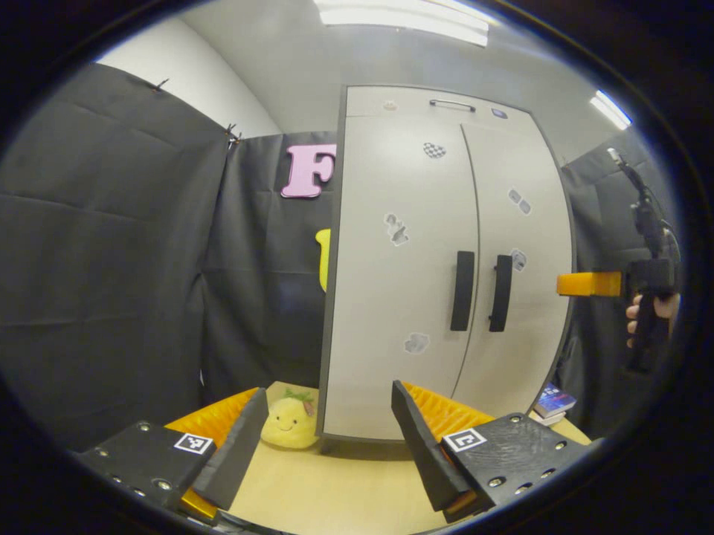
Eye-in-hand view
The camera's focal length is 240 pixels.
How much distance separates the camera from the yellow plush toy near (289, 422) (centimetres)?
49.2
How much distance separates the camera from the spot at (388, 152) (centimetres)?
46.3
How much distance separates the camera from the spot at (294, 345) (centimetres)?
100.8
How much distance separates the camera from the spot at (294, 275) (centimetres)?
103.6
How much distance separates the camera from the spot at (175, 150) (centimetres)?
80.8
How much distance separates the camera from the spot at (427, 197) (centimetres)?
45.0
